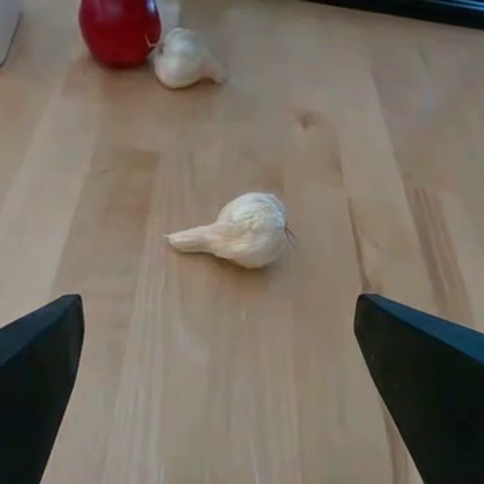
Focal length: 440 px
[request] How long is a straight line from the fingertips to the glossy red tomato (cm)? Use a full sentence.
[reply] The separation between the fingertips and the glossy red tomato measures 31.6 cm.
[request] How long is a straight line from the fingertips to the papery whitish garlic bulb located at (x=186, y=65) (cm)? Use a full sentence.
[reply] The separation between the fingertips and the papery whitish garlic bulb located at (x=186, y=65) measures 29.4 cm.
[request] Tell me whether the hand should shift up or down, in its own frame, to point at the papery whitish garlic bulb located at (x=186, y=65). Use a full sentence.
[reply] In gripper coordinates, pointing straight at the papery whitish garlic bulb located at (x=186, y=65) requires the gripper to move up.
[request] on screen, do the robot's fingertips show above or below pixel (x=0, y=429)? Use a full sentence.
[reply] In the picture, the robot's fingertips are above pixel (x=0, y=429).
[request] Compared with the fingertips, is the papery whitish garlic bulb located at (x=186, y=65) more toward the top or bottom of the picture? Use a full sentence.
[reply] The papery whitish garlic bulb located at (x=186, y=65) is closer to the top edge than the fingertips.
